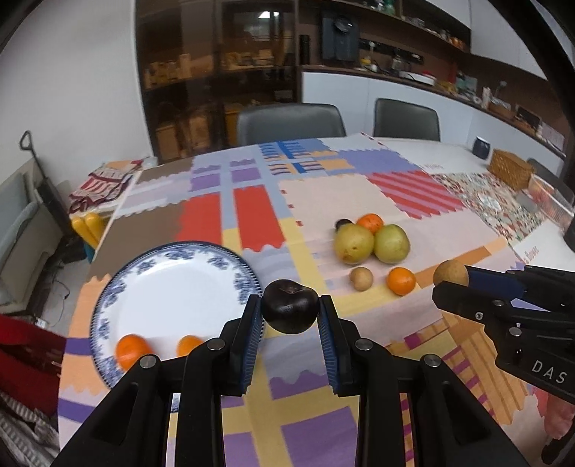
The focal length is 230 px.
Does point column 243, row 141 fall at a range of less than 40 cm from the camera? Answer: No.
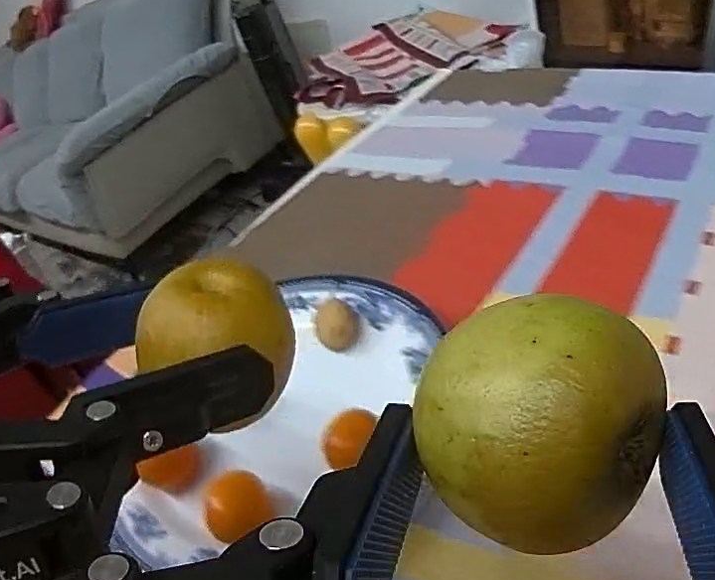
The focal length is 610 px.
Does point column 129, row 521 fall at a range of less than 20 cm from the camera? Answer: No.
